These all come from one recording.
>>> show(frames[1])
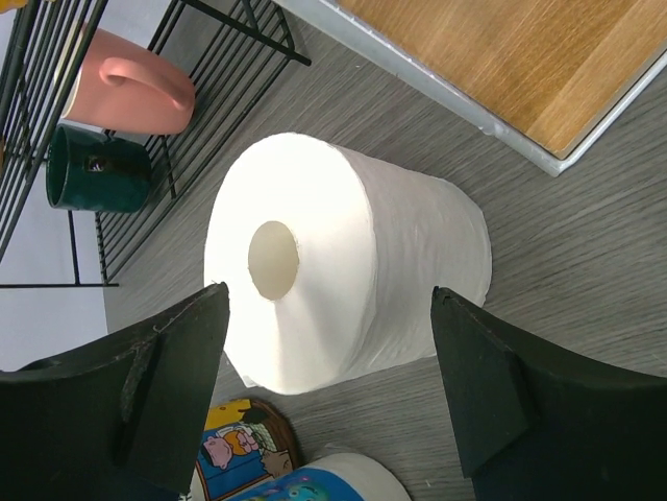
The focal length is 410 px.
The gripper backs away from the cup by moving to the right.
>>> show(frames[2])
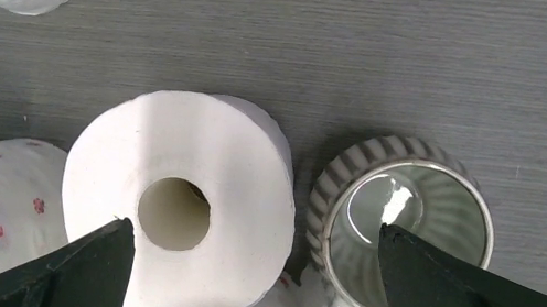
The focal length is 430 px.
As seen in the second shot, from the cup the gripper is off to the left.
